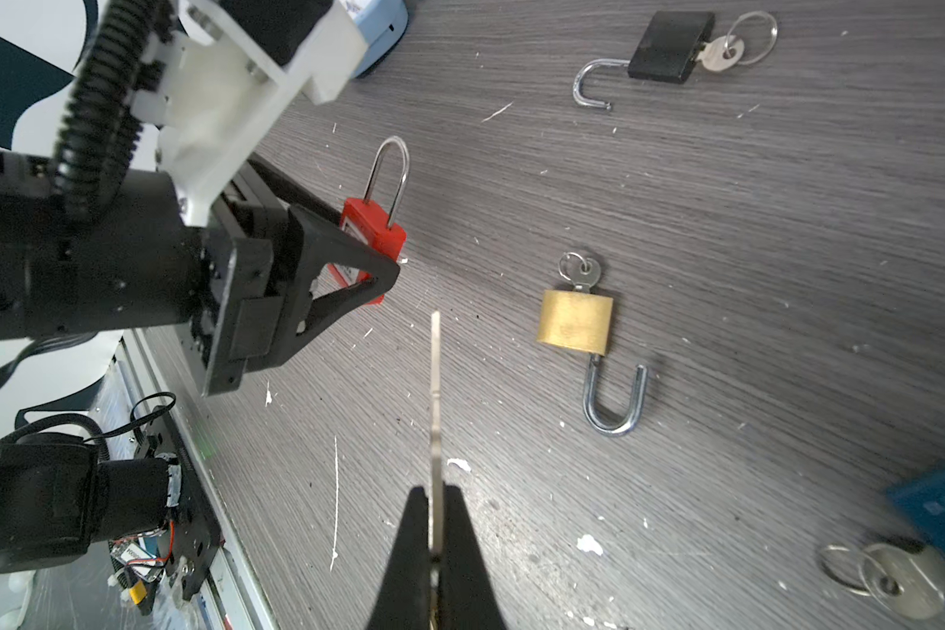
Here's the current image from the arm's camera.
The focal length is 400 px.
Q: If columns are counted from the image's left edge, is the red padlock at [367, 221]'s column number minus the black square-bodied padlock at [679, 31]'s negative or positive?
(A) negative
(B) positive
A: (A) negative
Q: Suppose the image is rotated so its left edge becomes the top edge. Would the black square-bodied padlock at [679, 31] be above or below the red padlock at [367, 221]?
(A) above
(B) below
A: (B) below
